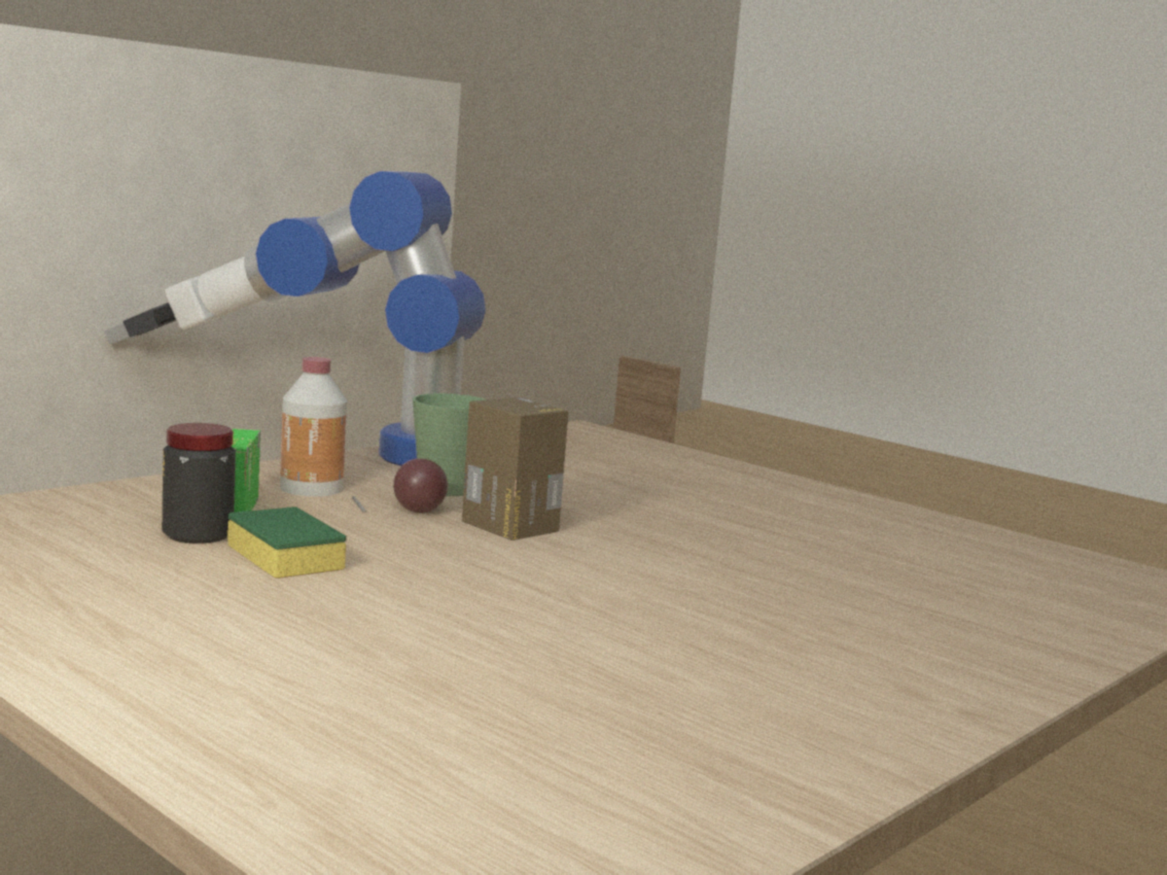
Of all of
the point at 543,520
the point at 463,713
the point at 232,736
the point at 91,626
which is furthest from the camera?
the point at 543,520

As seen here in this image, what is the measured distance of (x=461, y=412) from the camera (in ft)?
4.692

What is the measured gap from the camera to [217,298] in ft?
5.307

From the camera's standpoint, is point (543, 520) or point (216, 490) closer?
point (216, 490)

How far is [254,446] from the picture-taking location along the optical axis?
52.35 inches

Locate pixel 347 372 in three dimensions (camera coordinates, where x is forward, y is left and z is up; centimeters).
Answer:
(201.3, 35.6, 9.8)

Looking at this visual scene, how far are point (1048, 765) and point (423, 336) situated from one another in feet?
6.015

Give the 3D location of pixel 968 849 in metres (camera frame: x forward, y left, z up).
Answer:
(2.367, -0.682, -0.731)

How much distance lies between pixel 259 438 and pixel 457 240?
3659 mm

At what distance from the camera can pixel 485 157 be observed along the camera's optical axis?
4978 millimetres

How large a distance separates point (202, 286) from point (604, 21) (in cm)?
407.5

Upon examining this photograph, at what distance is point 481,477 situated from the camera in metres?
1.334

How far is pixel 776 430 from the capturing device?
6.107 metres

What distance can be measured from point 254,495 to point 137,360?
0.502 metres

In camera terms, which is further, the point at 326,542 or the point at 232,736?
the point at 326,542

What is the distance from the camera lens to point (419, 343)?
61.01 inches

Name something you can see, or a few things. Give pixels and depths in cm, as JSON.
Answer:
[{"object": "sponge", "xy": [287, 542], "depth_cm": 114.1}, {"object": "bottle", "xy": [313, 433], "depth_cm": 140.0}]

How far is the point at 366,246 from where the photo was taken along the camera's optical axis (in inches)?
61.54
